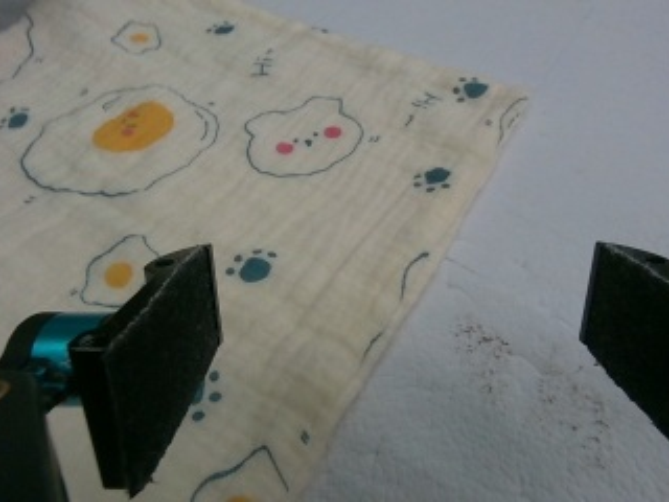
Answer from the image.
Input: distance camera point column 293, row 162
A: 0.196m
B: 0.333m
C: 0.567m
Output: A
Input: From the camera's point of view, which is nearer: point column 228, row 421 or point column 42, row 346?
A: point column 228, row 421
B: point column 42, row 346
Output: B
Input: Point column 185, row 450 closer than 0.05m to the lens?
A: Yes
B: No
Output: B
Input: How big is the depth gap between point column 7, row 222 and point column 243, row 283?
A: 0.025m
B: 0.119m
C: 0.012m
D: 0.055m
Output: A
Input: Find the real distance, not the image one, between point column 304, row 224 and point column 185, row 450.
A: 0.046m
B: 0.086m
C: 0.159m
Output: B
Input: What is the distance between the camera and point column 304, row 224?
A: 0.350m
B: 0.174m
Output: B
